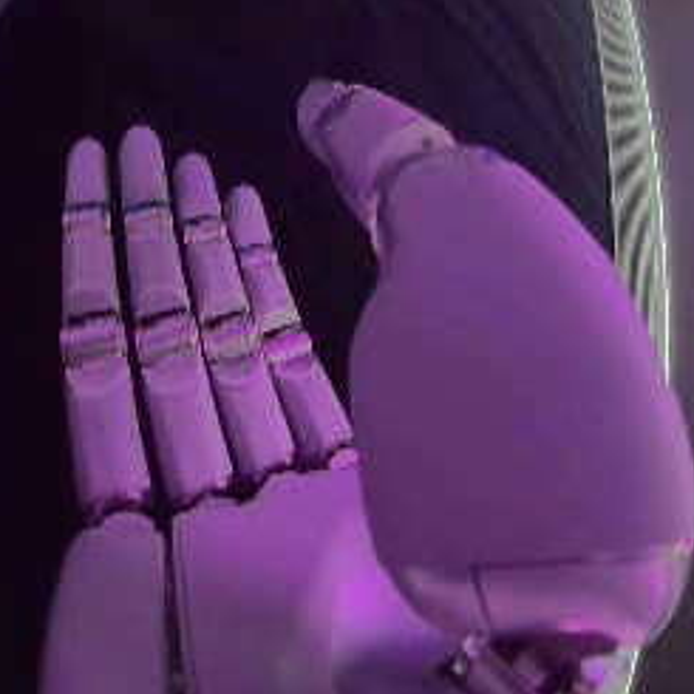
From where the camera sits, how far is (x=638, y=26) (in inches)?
44.73

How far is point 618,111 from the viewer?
1.12 meters

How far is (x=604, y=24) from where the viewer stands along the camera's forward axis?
1.18m

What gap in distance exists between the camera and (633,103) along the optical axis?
1130mm

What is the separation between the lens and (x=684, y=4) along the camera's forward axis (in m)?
0.94

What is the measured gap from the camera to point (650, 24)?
3.564 ft
